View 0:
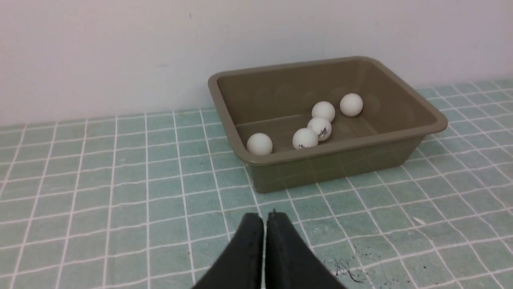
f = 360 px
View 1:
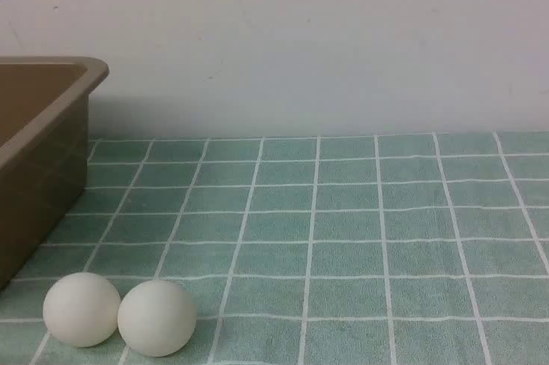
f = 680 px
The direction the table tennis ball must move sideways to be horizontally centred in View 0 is left.
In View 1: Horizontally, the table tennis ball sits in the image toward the left.
